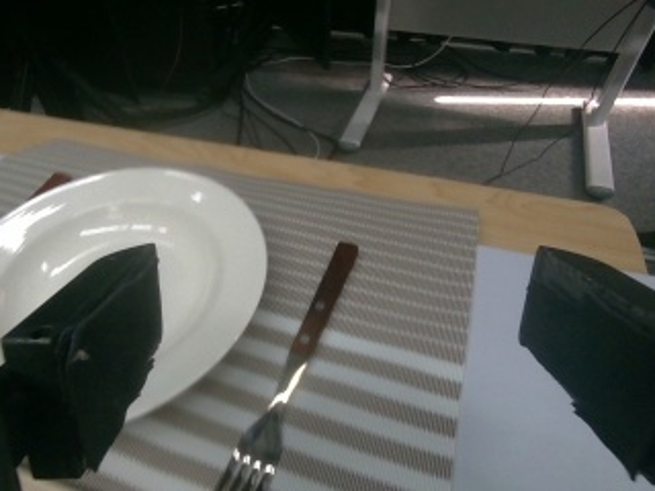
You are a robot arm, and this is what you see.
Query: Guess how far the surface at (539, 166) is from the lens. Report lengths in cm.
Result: Approx. 143 cm.
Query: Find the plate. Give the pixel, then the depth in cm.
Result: (201, 246), 32 cm
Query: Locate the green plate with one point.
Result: Green plate not visible.
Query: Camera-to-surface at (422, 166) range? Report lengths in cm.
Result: Approx. 143 cm.
